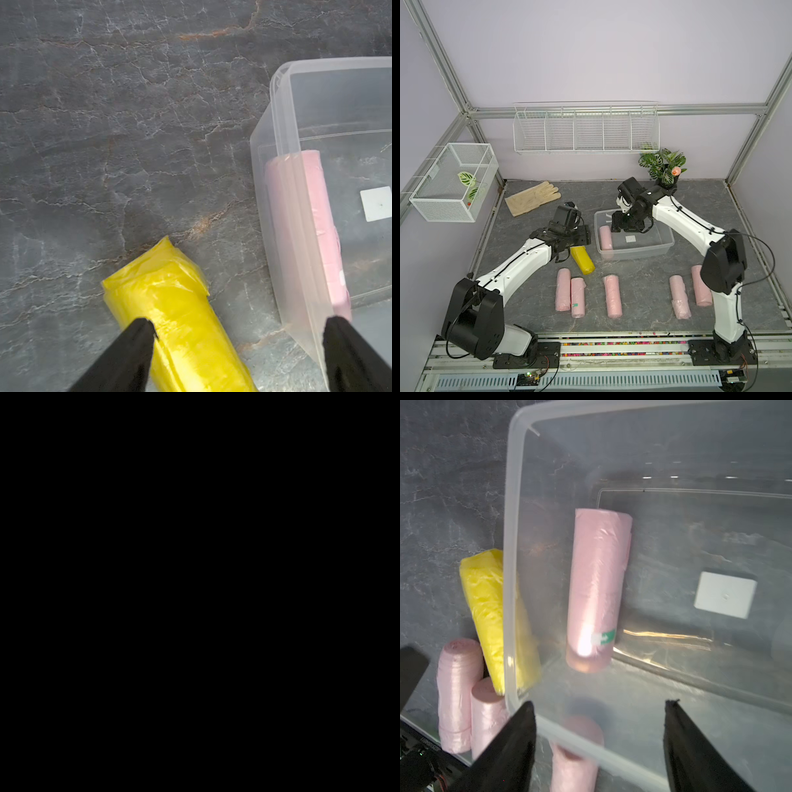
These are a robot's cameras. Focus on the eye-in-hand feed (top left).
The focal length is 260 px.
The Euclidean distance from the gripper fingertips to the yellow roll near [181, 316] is 8.0 cm.
